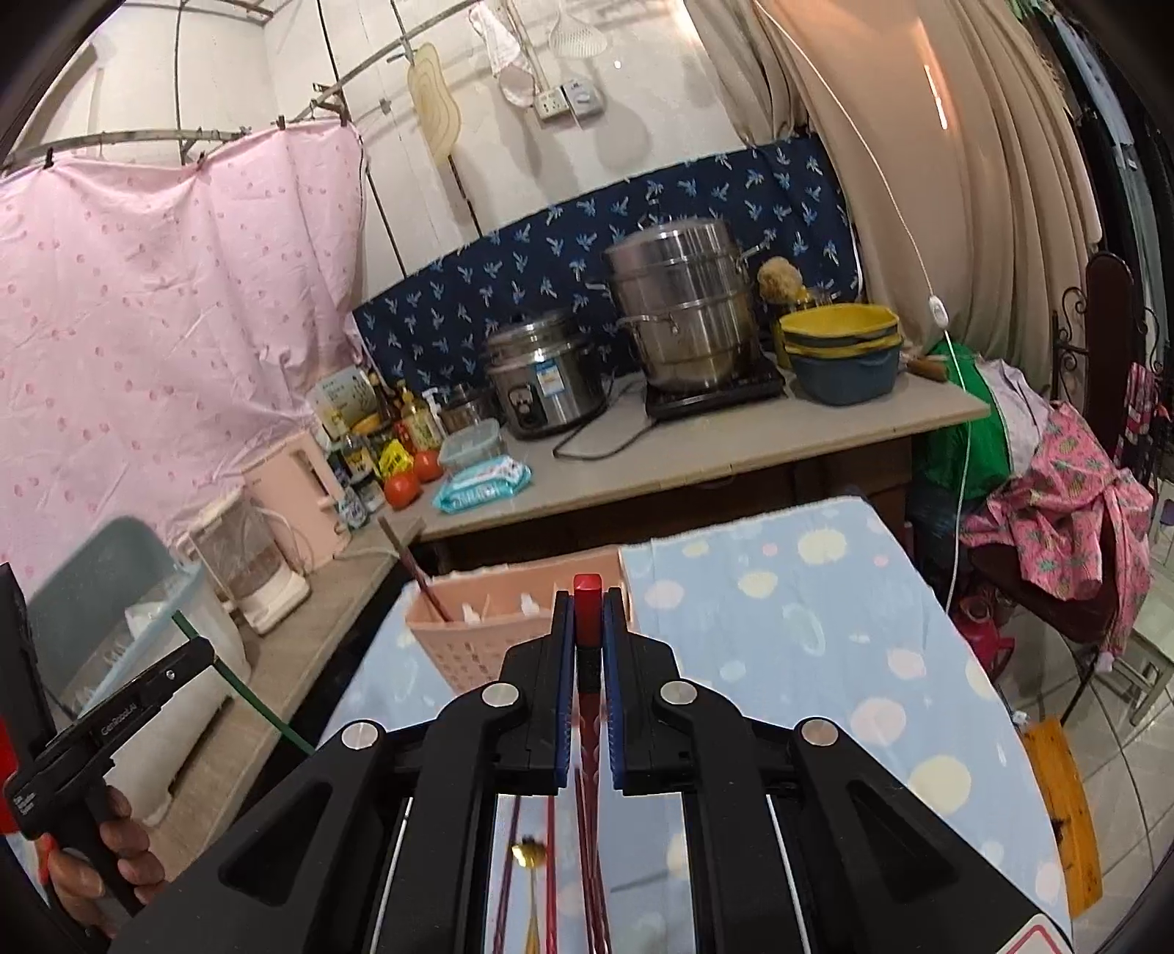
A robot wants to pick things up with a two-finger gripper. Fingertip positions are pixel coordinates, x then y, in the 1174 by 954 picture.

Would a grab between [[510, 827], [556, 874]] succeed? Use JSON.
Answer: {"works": true}

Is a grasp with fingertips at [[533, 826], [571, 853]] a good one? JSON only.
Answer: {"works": false, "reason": "misses"}

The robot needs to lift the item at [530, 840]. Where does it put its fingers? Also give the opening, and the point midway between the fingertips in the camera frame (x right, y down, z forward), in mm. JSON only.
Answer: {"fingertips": [[514, 836], [547, 867]], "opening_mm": 42, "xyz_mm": [-46, 279, 271]}

